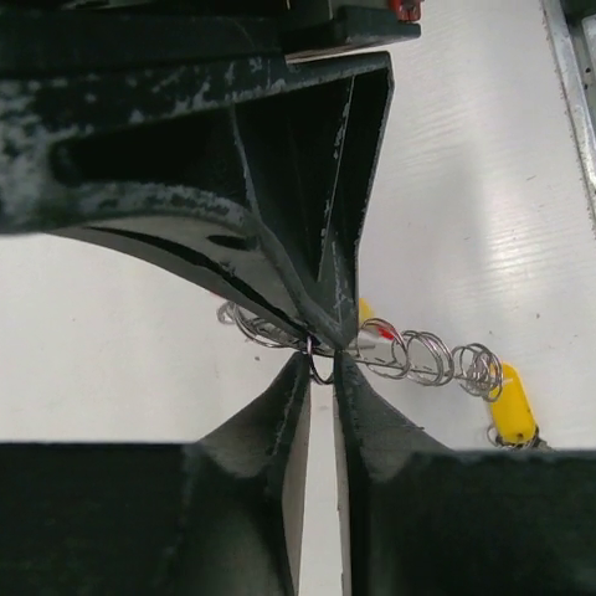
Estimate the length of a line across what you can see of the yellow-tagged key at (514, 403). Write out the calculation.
True span ≈ 2.3 cm
Edge pixels: (491, 412), (527, 399)
Apparent span = √((527 - 491)² + (412 - 399)²) = 38 px
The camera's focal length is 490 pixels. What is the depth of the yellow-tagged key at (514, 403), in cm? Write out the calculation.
Distance = focal length · true span / apparent span = 490 · 2.3 / 38 = 29.7 cm
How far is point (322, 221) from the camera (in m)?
0.116
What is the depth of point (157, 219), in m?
0.059
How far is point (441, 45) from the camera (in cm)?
31.0
